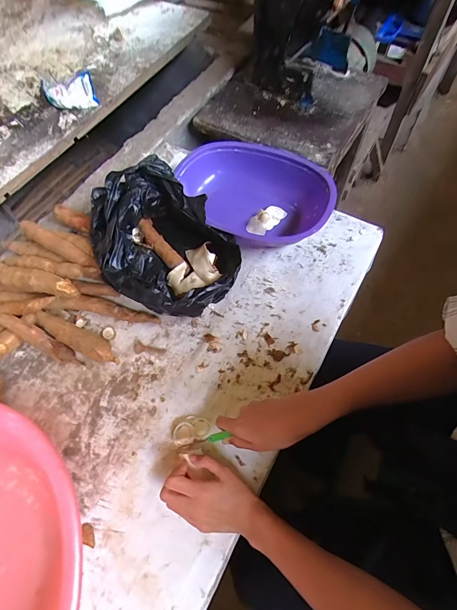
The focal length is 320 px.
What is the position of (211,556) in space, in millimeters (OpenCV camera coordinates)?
(-22, 322, 406)

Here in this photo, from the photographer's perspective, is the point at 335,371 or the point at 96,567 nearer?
the point at 96,567

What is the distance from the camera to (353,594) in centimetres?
29.5

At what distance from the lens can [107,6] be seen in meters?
0.953

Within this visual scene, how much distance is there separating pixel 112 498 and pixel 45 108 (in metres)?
0.887

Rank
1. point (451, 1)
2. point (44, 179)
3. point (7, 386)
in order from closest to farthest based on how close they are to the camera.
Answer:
point (7, 386) < point (451, 1) < point (44, 179)

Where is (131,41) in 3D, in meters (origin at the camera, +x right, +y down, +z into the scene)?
(-0.278, -0.756, 0.907)

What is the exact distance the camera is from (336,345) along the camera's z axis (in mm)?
586

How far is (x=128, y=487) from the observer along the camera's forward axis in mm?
443

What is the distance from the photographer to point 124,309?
55.2cm

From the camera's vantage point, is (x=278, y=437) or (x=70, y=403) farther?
(x=70, y=403)

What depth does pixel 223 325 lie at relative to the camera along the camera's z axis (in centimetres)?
54.2

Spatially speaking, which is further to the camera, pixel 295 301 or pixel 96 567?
pixel 295 301

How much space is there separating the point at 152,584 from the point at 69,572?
0.128 metres

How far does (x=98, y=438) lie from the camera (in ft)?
1.577

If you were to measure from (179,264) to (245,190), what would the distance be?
22.3cm

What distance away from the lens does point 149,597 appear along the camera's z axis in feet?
1.282

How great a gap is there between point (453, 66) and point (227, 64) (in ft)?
4.857

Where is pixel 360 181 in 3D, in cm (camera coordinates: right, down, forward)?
(57.8, -54.1, 139.0)

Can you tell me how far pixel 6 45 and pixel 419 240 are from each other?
61.81 inches

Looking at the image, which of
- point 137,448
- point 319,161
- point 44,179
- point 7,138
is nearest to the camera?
point 137,448

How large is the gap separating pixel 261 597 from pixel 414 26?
157.2 centimetres

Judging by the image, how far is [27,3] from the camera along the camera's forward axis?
1056 mm
